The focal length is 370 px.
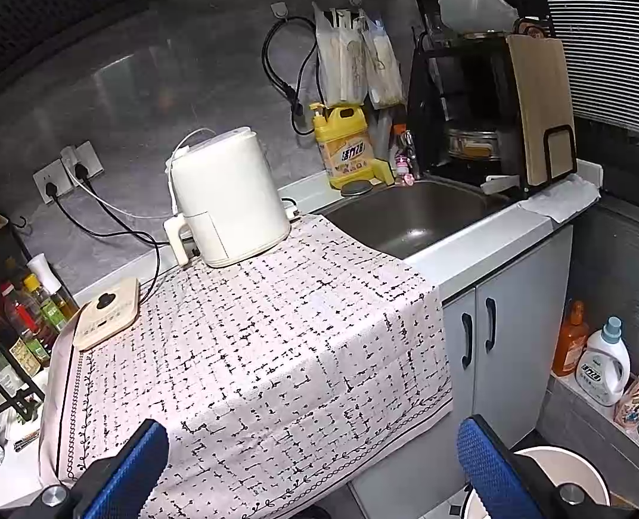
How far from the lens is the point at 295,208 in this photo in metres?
0.86

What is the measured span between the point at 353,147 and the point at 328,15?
0.39 metres

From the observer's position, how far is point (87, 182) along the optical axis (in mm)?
763

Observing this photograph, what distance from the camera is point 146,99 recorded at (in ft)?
2.52

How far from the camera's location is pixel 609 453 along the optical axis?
2.300ft

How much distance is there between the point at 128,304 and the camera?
2.341 feet

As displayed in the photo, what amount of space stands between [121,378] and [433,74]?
1.01 m

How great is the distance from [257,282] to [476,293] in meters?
0.40

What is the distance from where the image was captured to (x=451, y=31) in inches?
27.11

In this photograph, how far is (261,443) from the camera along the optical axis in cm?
47.5

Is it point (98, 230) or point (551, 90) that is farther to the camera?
point (98, 230)

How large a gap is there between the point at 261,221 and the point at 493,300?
1.567 feet

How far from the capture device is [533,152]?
0.60 meters

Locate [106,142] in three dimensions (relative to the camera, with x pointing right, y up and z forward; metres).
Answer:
(-0.511, 0.307, 0.760)

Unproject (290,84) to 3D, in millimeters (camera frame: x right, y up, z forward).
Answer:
(-73, 470, 901)

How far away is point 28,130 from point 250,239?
64.9 centimetres

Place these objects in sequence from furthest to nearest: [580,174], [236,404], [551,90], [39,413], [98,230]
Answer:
1. [98,230]
2. [580,174]
3. [551,90]
4. [39,413]
5. [236,404]

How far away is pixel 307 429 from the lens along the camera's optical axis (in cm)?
50.2

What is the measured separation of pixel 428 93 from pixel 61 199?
0.98 meters

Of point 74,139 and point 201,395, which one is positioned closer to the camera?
point 201,395

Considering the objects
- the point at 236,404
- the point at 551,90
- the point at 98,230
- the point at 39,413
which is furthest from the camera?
the point at 98,230

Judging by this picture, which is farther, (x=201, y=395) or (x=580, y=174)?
(x=580, y=174)

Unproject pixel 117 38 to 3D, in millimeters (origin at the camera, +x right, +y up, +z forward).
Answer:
(-479, 566, 678)
